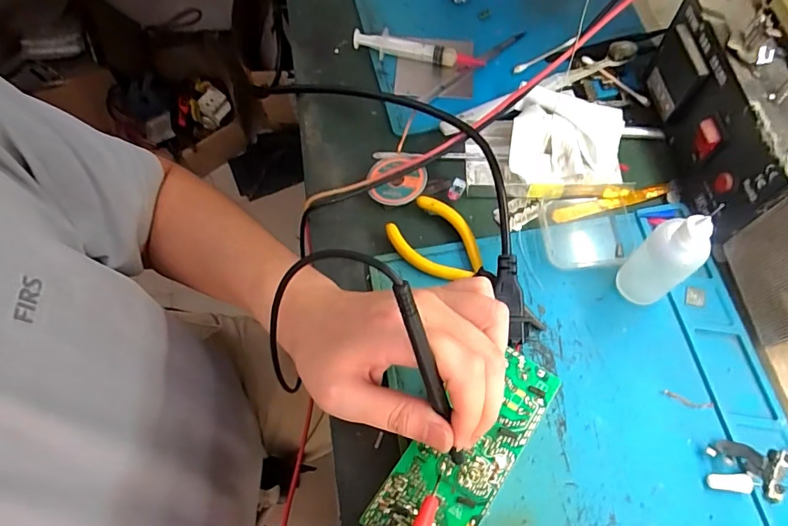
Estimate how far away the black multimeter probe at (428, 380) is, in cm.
21.2
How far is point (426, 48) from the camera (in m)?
0.389
